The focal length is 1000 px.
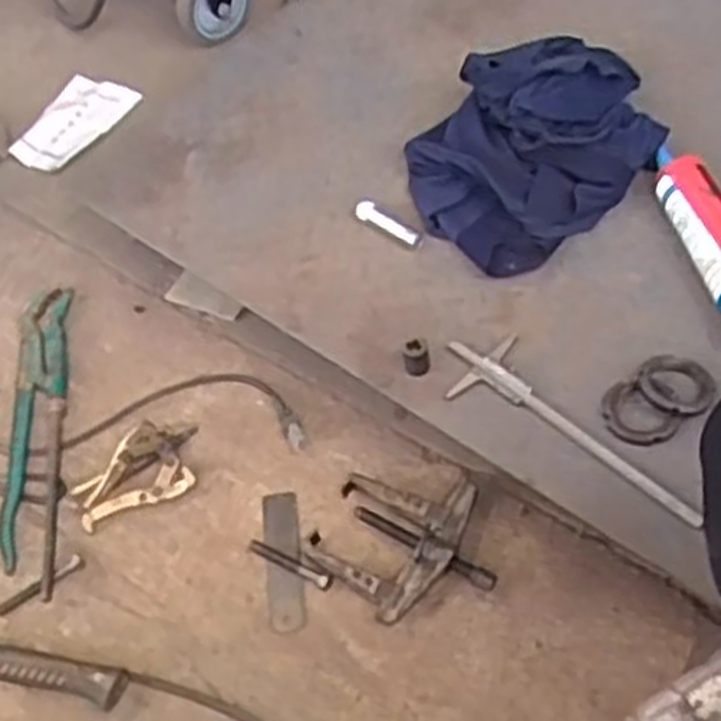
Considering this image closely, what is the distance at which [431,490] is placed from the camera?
1.02 metres

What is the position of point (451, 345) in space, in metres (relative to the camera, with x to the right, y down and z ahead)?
(0.092, -0.015, 1.005)

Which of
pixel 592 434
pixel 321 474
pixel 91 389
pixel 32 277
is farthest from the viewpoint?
pixel 32 277

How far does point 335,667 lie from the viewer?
937 millimetres

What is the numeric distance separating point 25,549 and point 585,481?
579 millimetres

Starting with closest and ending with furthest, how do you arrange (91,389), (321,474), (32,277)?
1. (321,474)
2. (91,389)
3. (32,277)

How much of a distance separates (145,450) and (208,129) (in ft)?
1.42

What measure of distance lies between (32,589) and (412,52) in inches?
31.33

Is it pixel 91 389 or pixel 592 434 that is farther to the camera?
pixel 91 389

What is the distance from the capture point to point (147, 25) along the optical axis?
153.0 centimetres

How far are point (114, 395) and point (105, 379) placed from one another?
2.5cm

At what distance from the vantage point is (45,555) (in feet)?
3.39

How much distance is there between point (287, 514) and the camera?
1035 millimetres

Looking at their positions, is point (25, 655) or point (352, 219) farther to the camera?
point (352, 219)

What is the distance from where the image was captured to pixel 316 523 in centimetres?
102.0

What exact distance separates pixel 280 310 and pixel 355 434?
0.16 meters

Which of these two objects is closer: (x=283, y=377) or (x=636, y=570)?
(x=636, y=570)

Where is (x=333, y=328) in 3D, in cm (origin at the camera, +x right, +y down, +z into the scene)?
(-2.8, -3.4, 104.1)

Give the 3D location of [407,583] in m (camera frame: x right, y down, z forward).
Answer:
(0.045, 0.214, 0.955)

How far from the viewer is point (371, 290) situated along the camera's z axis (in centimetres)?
106.7

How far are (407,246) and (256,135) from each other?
0.906ft

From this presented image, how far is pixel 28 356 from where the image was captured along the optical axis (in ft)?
3.85

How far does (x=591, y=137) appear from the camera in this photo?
1111 mm
